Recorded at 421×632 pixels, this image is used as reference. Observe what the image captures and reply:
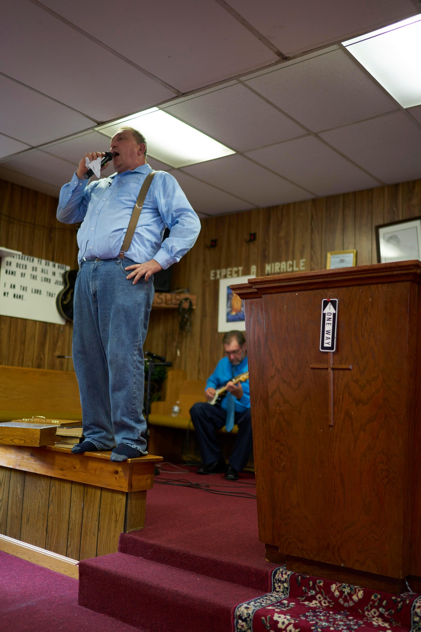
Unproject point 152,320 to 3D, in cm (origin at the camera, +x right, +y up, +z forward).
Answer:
(-68, -6, 629)

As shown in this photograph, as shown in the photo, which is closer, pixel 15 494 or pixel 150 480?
pixel 150 480

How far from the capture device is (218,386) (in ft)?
14.6

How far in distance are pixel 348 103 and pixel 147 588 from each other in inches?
123

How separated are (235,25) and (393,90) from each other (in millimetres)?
1184

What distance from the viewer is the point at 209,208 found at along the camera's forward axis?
18.7ft

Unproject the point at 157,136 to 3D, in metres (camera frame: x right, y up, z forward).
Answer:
(-0.42, 1.41, 4.23)

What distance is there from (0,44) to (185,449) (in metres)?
3.72

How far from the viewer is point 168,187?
2354mm

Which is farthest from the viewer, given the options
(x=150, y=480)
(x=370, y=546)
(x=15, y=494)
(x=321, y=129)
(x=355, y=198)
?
(x=355, y=198)

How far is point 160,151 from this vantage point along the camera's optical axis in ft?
14.7

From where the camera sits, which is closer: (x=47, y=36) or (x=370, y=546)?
(x=370, y=546)

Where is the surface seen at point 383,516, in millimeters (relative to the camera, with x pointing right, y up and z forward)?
(481, -558, 1496)

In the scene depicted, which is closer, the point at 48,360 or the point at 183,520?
the point at 183,520

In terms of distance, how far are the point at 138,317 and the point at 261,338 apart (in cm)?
63

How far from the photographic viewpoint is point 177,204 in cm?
232

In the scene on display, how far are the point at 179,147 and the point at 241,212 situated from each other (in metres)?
1.51

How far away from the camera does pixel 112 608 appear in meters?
1.92

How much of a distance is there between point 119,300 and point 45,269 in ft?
11.8

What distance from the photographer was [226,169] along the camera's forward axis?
4.68m

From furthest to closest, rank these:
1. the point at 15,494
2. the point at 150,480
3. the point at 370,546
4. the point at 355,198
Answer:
1. the point at 355,198
2. the point at 15,494
3. the point at 150,480
4. the point at 370,546

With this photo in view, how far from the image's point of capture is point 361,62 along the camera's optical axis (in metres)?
3.15

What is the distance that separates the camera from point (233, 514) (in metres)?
2.53
